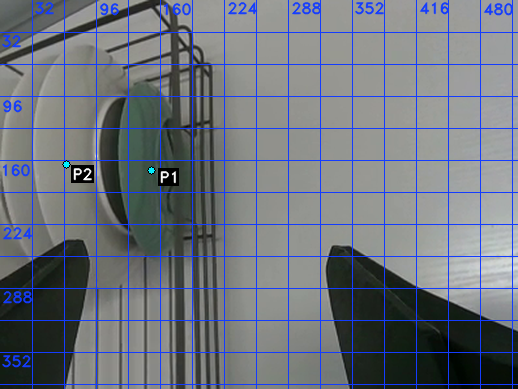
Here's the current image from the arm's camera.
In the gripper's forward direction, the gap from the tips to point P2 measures 7 inches.
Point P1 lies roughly 10 inches from the fingertips.
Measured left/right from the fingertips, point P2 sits 4 inches left.
